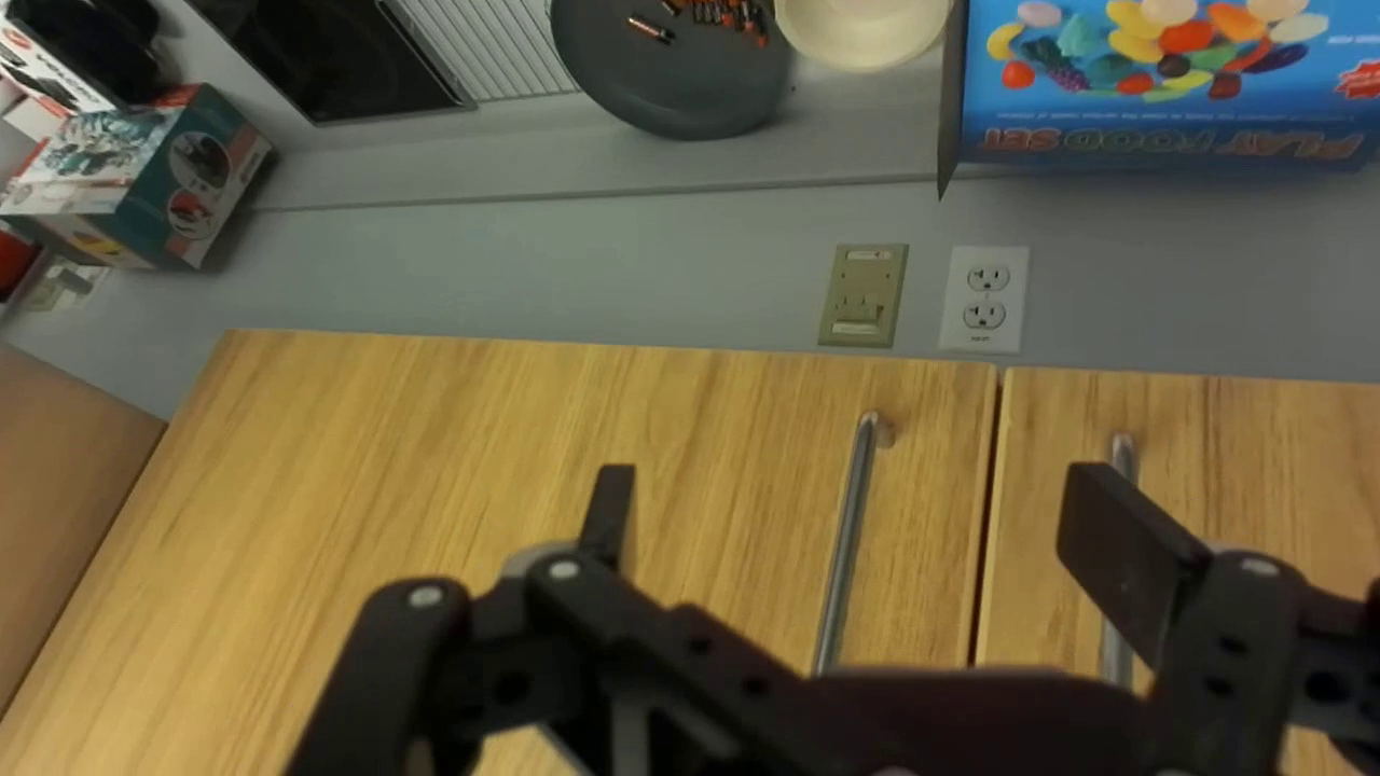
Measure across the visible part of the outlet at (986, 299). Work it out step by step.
Physical span ~ 6.7 cm
Opposite edges: (946, 295), (1023, 303)
Span in the image = sqrt((1023 - 946)**2 + (303 - 295)**2) = 77 px
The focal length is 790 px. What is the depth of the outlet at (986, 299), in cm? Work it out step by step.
Depth = focal length * physical span / span in the image = 790 * 6.7 / 77 = 68.7 cm
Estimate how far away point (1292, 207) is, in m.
0.649
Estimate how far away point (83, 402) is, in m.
0.408
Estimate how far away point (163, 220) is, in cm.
113.5
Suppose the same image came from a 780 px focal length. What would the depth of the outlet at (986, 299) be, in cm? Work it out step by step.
Depth = focal length * physical span / span in the image = 780 * 6.7 / 77 = 67.9 cm
